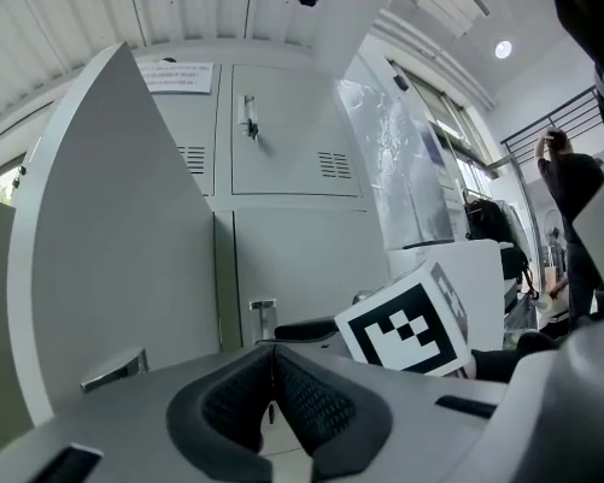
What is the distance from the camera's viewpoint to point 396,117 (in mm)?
673

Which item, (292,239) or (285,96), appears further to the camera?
(285,96)

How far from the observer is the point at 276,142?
0.349 metres

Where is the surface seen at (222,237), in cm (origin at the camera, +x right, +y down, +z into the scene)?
(-12.2, -0.7, 26.5)

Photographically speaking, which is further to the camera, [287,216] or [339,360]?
[287,216]

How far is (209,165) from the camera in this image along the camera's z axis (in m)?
0.288

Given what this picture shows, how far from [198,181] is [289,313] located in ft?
0.870

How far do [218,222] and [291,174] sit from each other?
16.2 cm

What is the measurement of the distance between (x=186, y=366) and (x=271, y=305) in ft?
0.647

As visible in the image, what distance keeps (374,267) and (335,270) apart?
0.276 ft

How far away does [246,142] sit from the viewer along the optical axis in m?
0.327

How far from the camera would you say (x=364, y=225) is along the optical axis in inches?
14.04

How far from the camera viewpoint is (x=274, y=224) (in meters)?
0.295

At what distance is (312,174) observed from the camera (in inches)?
13.91

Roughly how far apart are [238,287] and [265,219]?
117 millimetres

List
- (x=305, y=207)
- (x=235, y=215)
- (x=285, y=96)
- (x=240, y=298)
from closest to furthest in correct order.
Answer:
1. (x=240, y=298)
2. (x=235, y=215)
3. (x=305, y=207)
4. (x=285, y=96)

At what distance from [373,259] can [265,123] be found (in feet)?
1.168

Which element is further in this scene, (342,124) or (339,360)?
(342,124)

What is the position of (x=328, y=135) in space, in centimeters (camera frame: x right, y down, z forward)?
(6.7, -24.7, 40.3)

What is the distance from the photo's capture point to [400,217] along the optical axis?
1.612 ft

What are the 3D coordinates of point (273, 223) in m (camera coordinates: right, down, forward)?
(-0.047, -0.030, 0.295)

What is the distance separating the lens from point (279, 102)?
39.1cm

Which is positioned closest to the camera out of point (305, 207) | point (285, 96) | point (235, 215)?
point (235, 215)
